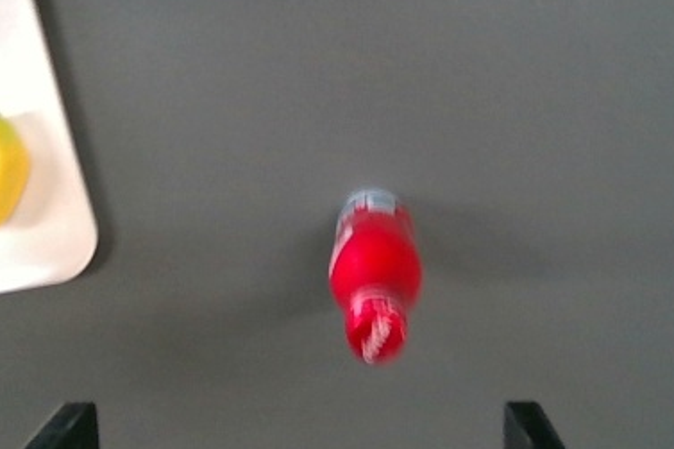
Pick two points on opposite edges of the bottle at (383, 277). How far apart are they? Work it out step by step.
Physical size ≈ 5.0 cm
Endpoints: (329, 277), (421, 277)
Size in pixels = 421 - 329 = 92 px
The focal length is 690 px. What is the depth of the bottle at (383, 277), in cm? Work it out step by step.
Distance = focal length × physical size / size in pixels = 690 × 5.0 / 92 = 37.5 cm
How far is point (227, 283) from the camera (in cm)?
49.3
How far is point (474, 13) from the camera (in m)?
0.452
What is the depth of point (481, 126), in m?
0.466
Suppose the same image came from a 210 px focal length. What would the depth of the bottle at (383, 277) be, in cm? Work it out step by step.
Distance = focal length × physical size / size in pixels = 210 × 5.0 / 92 = 11.4 cm
